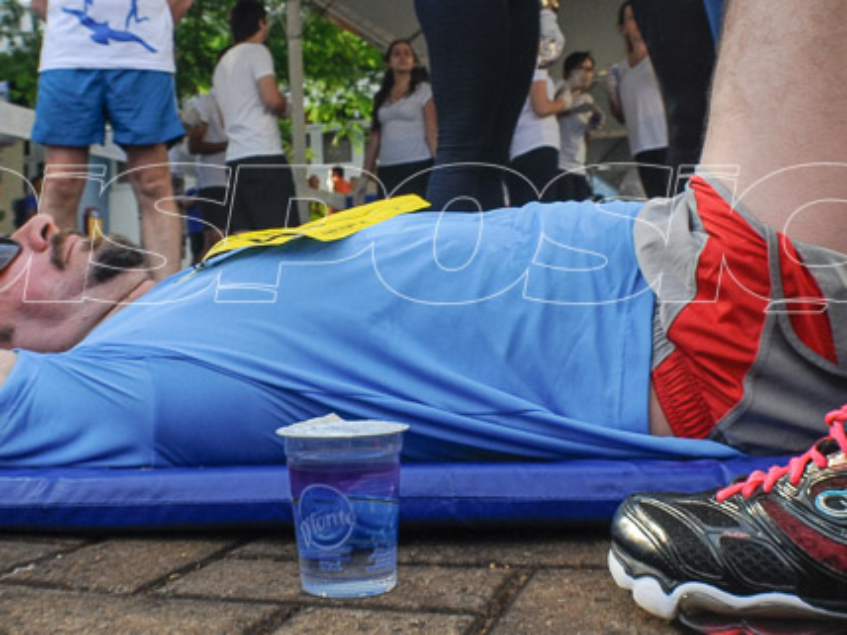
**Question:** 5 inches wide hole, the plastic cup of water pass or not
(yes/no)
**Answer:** yes

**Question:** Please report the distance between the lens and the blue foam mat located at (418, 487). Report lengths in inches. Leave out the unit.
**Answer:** 37.5

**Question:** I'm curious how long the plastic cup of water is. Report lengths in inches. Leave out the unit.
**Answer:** 4.3

